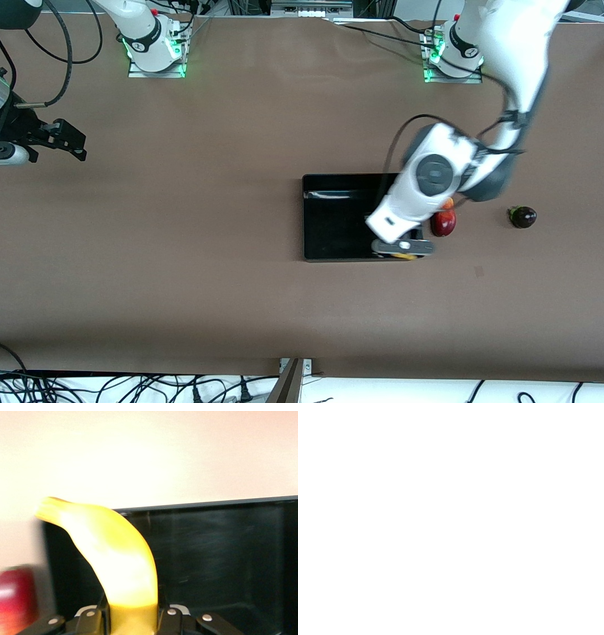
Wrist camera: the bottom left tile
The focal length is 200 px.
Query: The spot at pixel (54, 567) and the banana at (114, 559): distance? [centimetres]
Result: Roughly 23.3 centimetres.
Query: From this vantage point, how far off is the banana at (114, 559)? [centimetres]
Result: I'd say 11.6 centimetres.
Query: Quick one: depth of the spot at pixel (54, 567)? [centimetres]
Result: Around 30.8 centimetres.
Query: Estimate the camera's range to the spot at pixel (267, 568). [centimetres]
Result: The spot at pixel (267, 568) sits about 31.2 centimetres away.
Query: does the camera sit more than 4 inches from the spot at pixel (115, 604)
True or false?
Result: True
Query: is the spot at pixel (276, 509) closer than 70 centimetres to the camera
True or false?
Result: True
